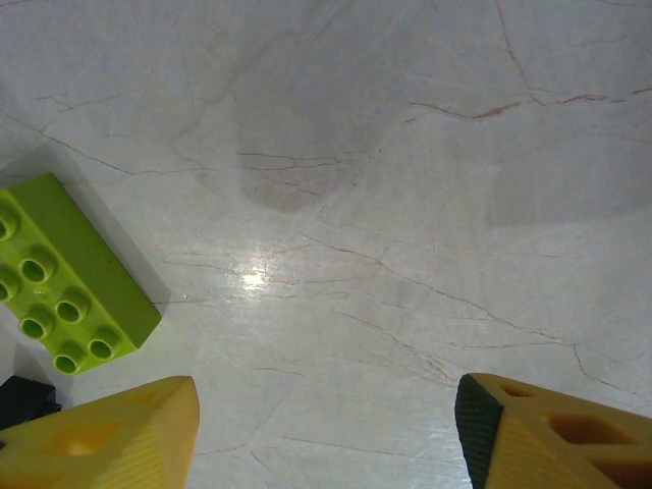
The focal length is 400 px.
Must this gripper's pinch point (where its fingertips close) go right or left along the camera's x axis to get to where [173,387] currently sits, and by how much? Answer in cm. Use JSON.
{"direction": "left", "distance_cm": 3.2}

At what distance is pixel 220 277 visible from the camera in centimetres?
14.2

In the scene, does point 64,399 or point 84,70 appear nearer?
point 84,70

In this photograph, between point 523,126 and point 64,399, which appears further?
point 64,399

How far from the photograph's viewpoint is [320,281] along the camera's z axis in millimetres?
139

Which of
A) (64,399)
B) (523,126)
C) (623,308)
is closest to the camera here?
(523,126)

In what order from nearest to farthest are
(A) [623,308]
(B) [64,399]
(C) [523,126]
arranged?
(C) [523,126], (A) [623,308], (B) [64,399]

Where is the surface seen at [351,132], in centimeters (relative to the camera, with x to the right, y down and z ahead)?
(0.9, -3.3, 11.7)

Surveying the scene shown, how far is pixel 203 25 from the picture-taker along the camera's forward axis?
109 millimetres

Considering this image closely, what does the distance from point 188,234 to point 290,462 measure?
11.5 centimetres

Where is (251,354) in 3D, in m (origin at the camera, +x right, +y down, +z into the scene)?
(-0.027, 0.042, 0.155)

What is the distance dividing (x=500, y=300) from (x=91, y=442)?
0.402ft

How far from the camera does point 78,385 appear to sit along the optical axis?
171 millimetres

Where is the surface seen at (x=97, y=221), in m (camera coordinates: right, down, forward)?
(-0.077, -0.008, 0.137)

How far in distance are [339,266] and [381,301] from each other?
0.065ft

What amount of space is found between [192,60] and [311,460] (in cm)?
16.6

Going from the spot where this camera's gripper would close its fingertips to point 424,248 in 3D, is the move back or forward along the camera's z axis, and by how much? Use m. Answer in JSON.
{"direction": "forward", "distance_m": 0.038}

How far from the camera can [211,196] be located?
0.129 meters

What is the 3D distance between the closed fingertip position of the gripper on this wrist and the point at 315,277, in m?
0.052

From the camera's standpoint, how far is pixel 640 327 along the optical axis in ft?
0.446

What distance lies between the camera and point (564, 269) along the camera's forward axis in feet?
0.424

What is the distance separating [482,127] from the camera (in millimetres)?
114

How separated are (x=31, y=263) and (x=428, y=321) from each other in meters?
0.131

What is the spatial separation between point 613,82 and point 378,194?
69 millimetres

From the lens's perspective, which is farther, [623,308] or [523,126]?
[623,308]

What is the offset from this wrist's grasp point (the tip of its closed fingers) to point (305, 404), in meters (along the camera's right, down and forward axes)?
(-0.008, 0.030, 0.071)

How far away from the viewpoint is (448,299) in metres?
0.138
